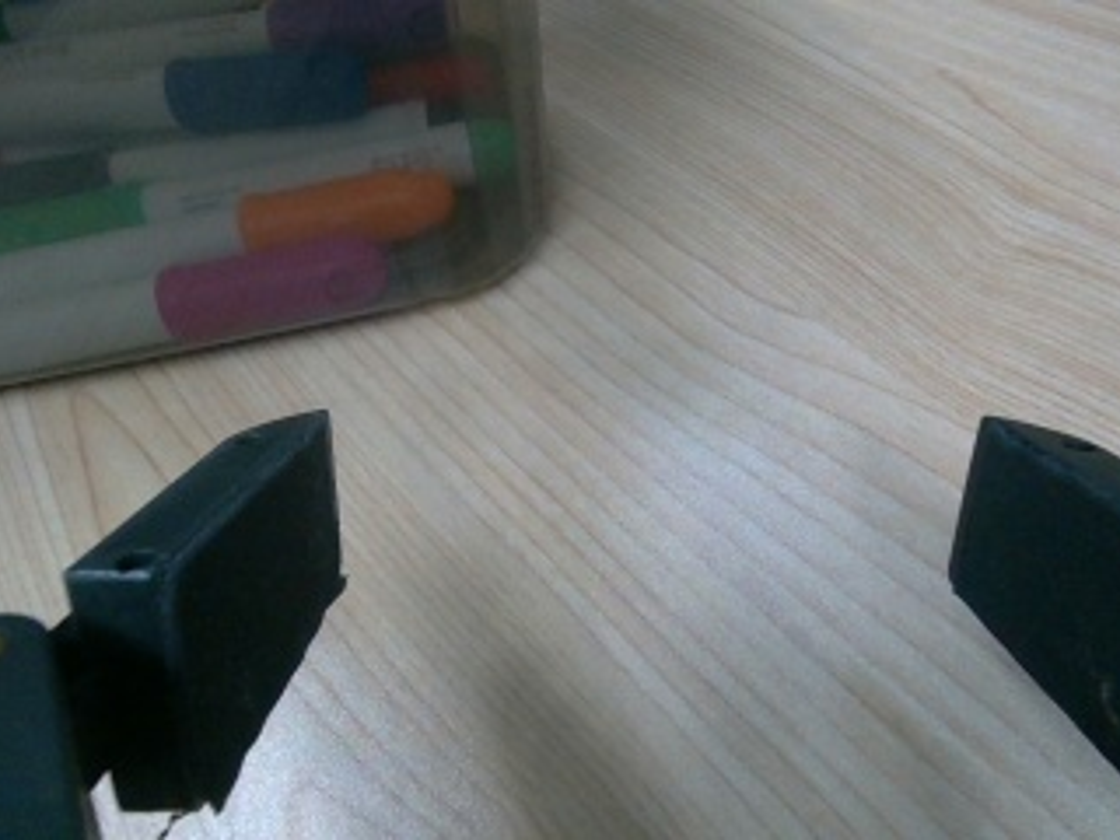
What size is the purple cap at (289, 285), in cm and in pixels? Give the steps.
Physical size ≈ 5.0 cm
Endpoints: (158, 311), (388, 267)
Size in the image = √((388 - 158)² + (311 - 267)²) = 234 px
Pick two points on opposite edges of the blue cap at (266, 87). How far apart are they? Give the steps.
Physical size ≈ 1.7 cm
Endpoints: (263, 53), (270, 126)
Size in the image = √((270 - 263)² + (126 - 53)²) = 73 px
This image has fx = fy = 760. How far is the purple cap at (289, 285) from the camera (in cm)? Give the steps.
Depth = focal length × physical size / size in the image = 760 × 5.0 / 234 = 16.2 cm
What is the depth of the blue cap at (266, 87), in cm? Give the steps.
Depth = focal length × physical size / size in the image = 760 × 1.7 / 73 = 17.7 cm
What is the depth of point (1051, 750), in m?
0.111
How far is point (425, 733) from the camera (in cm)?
12.2
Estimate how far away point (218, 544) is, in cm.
6.8
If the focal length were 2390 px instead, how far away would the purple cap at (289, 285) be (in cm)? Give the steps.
Depth = focal length × physical size / size in the image = 2390 × 5.0 / 234 = 51.1 cm
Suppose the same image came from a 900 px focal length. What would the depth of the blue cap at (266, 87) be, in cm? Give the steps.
Depth = focal length × physical size / size in the image = 900 × 1.7 / 73 = 21.0 cm
